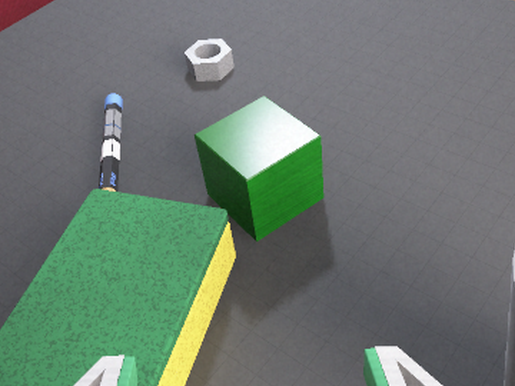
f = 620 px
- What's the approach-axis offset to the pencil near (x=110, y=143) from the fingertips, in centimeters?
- Close to 22.2 centimeters.
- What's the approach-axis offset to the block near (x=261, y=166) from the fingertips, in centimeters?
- Close to 14.9 centimeters.
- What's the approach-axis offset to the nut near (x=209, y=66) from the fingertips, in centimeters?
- Close to 27.4 centimeters.
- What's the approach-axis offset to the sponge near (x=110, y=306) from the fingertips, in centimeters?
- Close to 10.3 centimeters.
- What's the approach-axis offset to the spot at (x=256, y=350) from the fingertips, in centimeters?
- Close to 11.0 centimeters.
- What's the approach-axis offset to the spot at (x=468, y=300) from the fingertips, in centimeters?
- Close to 11.9 centimeters.
